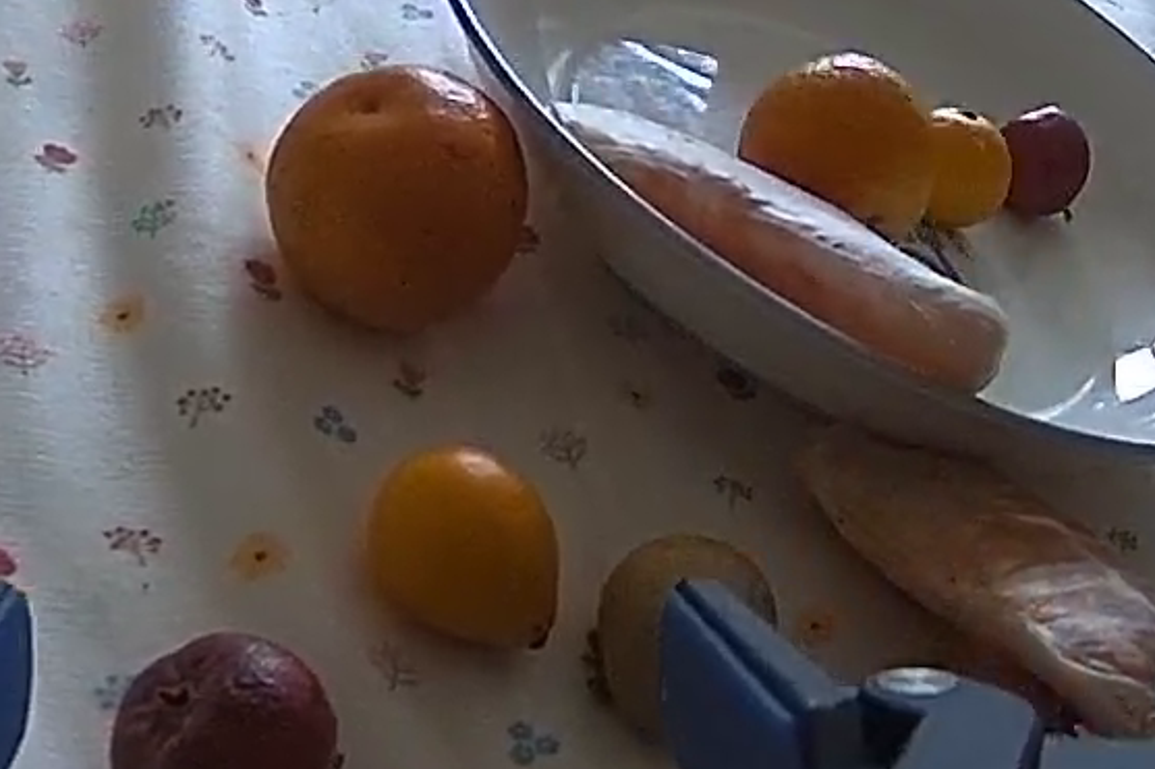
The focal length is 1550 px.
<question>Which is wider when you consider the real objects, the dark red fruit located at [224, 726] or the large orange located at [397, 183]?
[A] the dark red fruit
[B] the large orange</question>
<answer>[B] the large orange</answer>
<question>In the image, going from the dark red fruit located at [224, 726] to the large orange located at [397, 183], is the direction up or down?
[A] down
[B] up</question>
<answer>[B] up</answer>
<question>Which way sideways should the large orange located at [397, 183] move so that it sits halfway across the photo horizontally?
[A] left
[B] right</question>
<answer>[B] right</answer>
